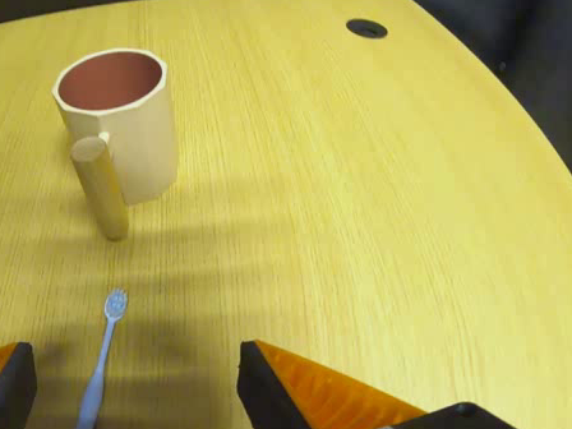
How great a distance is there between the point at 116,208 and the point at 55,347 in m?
0.111

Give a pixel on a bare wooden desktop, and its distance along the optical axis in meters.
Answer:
[395,239], 0.302 meters

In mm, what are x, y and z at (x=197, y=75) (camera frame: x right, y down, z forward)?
(-86, -163, 399)

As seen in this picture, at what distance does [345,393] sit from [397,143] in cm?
28.8

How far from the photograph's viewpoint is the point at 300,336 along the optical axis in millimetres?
250

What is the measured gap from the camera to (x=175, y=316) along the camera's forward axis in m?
0.247

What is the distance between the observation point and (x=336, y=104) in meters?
0.388

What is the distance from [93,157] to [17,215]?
5.49 inches

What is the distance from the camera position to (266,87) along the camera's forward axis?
0.396 metres

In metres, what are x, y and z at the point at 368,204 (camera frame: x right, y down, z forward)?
(0.065, -0.007, 0.318)

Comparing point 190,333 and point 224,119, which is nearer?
point 190,333

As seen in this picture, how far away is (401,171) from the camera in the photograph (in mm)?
343

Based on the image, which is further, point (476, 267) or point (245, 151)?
point (245, 151)

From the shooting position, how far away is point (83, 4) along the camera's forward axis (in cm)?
45.8

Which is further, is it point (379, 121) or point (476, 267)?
point (379, 121)

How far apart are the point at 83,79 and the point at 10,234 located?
0.148 m

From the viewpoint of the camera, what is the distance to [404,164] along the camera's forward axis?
1.146 ft

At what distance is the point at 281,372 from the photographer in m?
0.135
